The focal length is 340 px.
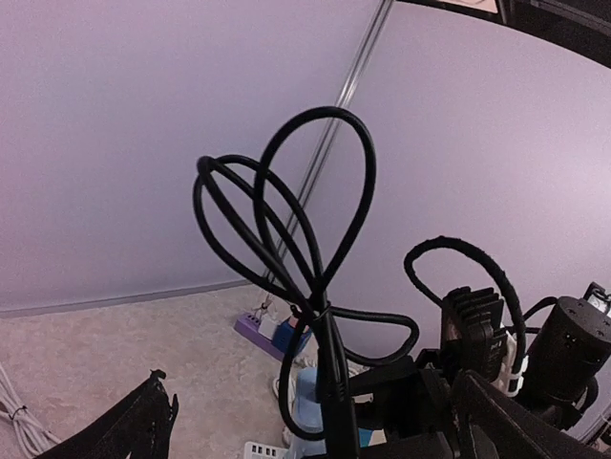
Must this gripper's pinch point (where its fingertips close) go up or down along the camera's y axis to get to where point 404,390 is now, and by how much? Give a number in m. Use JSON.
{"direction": "down", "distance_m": 0.045}

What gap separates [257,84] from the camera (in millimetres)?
684

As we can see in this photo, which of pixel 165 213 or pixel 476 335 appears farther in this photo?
pixel 165 213

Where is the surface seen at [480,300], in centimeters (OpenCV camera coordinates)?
(8.5, 3.4, 14.7)

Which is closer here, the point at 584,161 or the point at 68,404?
the point at 68,404

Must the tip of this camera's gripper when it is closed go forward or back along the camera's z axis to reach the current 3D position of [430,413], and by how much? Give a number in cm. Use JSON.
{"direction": "forward", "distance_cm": 6.3}

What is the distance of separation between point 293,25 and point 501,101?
51.5cm

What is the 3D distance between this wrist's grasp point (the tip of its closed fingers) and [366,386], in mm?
102

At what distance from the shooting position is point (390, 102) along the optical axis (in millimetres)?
842

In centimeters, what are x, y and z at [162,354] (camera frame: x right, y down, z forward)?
(-27.0, 23.3, 56.7)

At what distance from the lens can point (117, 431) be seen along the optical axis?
6.4 centimetres

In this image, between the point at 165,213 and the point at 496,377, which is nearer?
the point at 496,377

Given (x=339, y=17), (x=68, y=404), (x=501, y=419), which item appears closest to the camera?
(x=501, y=419)

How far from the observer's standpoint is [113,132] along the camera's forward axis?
19.73 inches

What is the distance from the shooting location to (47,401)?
1.147 feet

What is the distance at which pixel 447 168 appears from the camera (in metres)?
0.757

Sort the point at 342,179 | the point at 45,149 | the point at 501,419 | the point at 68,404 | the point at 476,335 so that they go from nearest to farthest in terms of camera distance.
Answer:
1. the point at 501,419
2. the point at 476,335
3. the point at 68,404
4. the point at 45,149
5. the point at 342,179

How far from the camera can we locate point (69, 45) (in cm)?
36.8

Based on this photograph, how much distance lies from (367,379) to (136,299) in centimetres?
64.6

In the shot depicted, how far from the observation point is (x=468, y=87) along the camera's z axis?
71.4 centimetres

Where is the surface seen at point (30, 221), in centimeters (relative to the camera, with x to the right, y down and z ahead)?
(-47.4, -1.5, 44.2)

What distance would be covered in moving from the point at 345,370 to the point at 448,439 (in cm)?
7.8

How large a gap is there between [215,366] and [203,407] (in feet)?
0.359

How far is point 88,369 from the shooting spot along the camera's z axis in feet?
1.468

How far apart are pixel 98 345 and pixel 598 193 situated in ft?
3.449

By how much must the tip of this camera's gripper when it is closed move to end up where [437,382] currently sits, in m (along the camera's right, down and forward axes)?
(0.071, 0.033, 0.070)

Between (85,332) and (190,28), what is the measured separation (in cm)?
58.6
